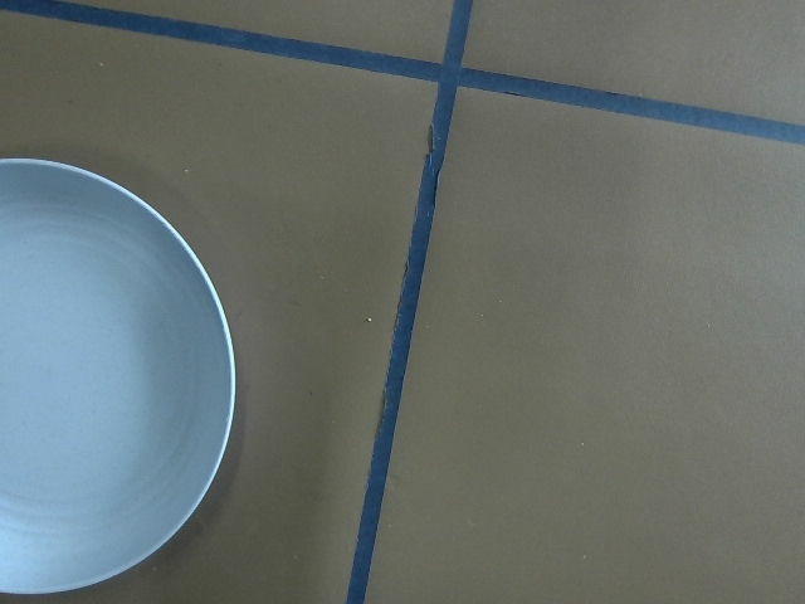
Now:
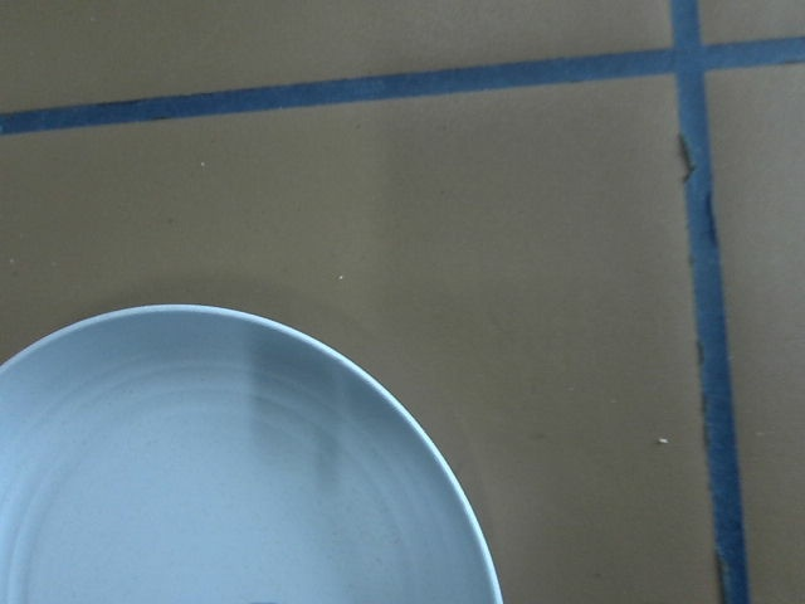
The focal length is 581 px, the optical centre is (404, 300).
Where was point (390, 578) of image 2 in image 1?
[179, 371]
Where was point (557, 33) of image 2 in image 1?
[369, 33]
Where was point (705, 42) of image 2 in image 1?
[464, 65]
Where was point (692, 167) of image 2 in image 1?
[432, 150]
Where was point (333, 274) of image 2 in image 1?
[182, 167]
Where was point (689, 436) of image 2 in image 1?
[387, 320]
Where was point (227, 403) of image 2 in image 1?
[89, 238]
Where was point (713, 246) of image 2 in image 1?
[432, 205]
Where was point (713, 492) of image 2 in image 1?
[393, 357]
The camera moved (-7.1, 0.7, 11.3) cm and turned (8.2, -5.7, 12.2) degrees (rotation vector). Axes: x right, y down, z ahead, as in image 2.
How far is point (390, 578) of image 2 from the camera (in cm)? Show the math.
Same point in image 1: (179, 371)
Lens distortion: small
Corrected for the turn = (179, 371) rotated by (-8.2, 5.7, -12.2) degrees = (265, 494)
Parallax in x = 265 − 390 = -125 px
Pixels from centre = 265 − 404 = -139 px
Depth = (focal length × move right − pixels from centre × move ahead) / parallax = (581 × (-7.1) − (-139) × 11.3) / (-125) = (-4125.1 − (-1570.7)) / (-125) = -2554.4 / (-125) = 20.4 cm
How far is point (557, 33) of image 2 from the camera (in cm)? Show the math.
Same point in image 1: (369, 33)
Lens distortion: small
Corrected for the turn = (369, 33) rotated by (-8.2, 5.7, -12.2) degrees = (383, 135)
Parallax in x = 383 − 557 = -174 px
Pixels from centre = 383 − 404 = -21 px
Depth = (focal length × move right − pixels from centre × move ahead) / parallax = (581 × (-7.1) − (-21) × 11.3) / (-174) = (-4125.1 − (-237.3)) / (-174) = -3887.8 / (-174) = 22.3 cm
